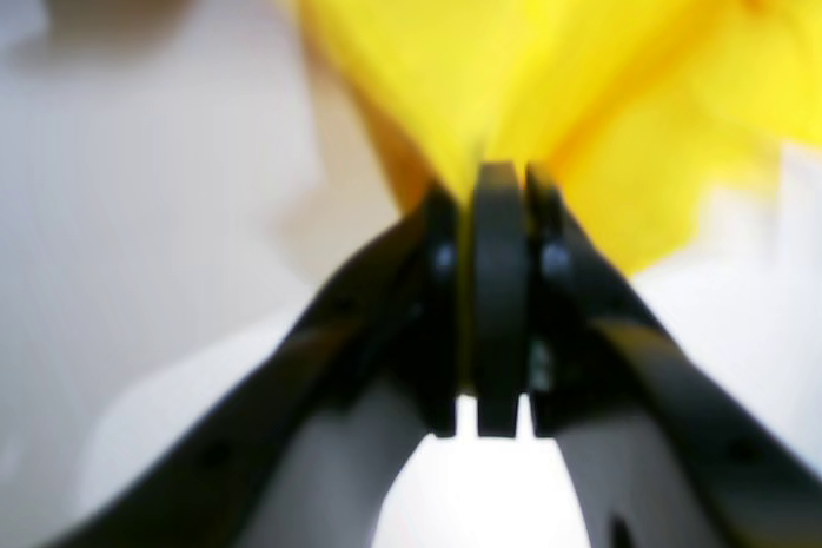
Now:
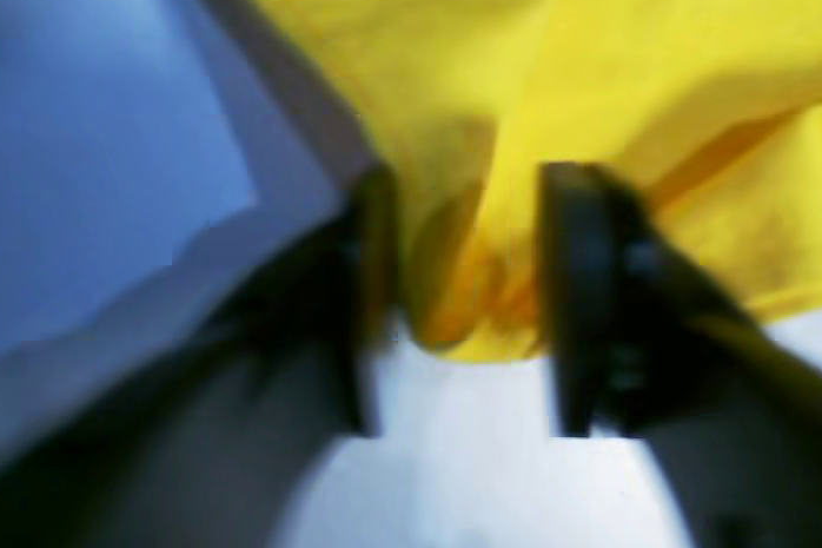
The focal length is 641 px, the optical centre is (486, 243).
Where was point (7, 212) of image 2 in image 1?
out of view
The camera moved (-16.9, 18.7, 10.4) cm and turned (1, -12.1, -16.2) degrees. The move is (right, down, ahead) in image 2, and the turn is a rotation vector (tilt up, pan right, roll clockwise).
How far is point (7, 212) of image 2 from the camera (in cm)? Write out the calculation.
In image 1: out of view, so can't triangulate
Estimated depth: about 11.2 cm
